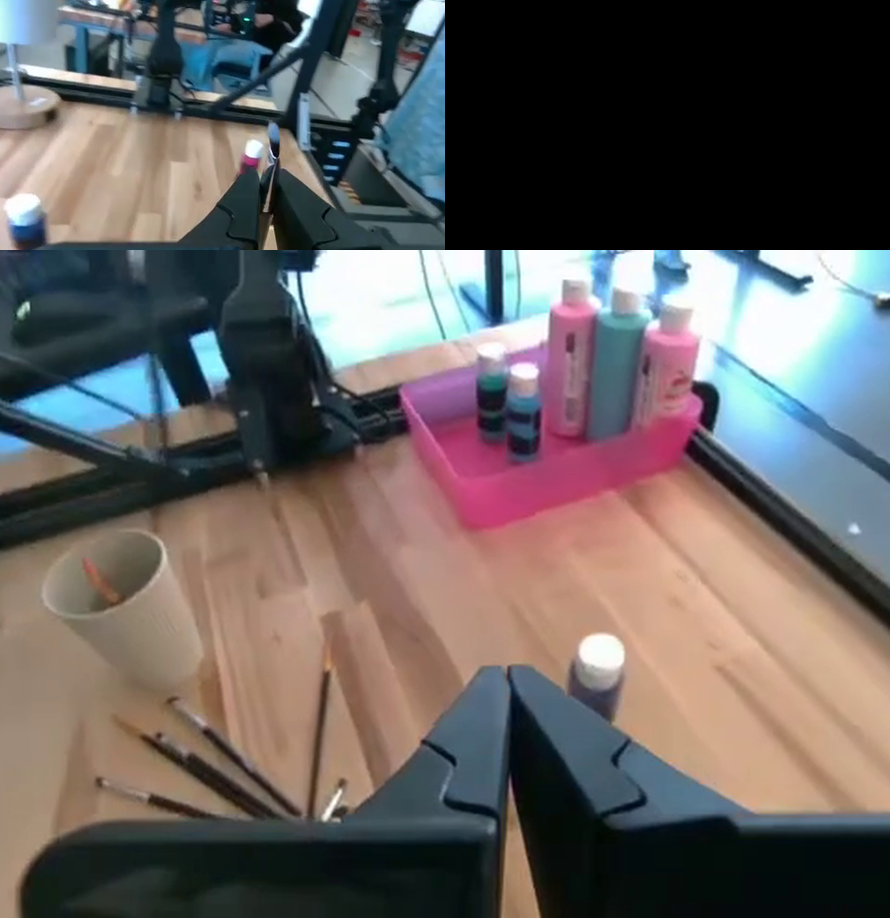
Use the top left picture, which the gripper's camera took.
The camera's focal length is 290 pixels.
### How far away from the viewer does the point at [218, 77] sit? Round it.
Around 252 cm.

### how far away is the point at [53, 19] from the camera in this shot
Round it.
56 cm or so.

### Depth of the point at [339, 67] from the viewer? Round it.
497 cm.

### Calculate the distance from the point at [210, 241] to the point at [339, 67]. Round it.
It's about 541 cm.

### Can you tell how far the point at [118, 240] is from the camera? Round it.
About 40 cm from the camera.

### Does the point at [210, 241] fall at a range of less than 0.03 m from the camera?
no

